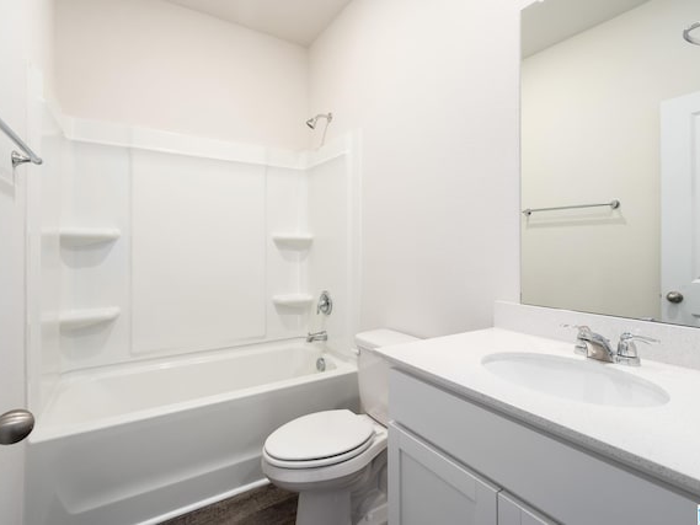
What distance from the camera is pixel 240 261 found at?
2390mm

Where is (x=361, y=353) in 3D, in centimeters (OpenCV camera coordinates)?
(6, 46, 172)

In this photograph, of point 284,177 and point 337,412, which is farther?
point 284,177

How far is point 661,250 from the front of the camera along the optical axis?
36.4 inches

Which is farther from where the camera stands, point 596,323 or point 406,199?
point 406,199

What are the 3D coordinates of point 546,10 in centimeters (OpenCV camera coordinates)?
(67, -86, 115)

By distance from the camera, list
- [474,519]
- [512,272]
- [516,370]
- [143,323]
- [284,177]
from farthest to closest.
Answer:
1. [284,177]
2. [143,323]
3. [512,272]
4. [516,370]
5. [474,519]

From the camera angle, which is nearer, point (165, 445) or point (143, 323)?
point (165, 445)

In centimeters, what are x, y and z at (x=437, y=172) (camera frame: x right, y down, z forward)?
(40, -41, 155)

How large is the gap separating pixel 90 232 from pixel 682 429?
2.39 metres

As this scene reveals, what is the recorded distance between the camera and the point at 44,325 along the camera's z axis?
5.01 feet

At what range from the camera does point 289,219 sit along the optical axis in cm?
260

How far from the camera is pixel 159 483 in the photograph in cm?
150

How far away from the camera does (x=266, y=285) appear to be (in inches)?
98.2

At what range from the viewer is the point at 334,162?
89.9 inches

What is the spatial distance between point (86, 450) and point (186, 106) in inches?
78.1

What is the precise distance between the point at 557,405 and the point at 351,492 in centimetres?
115

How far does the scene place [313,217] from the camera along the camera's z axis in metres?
2.55

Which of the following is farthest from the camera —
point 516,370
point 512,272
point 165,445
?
point 165,445

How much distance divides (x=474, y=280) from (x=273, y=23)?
226 centimetres

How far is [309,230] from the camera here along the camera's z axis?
2609 millimetres

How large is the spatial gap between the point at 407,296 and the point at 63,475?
158cm

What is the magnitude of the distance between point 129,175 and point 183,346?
109cm
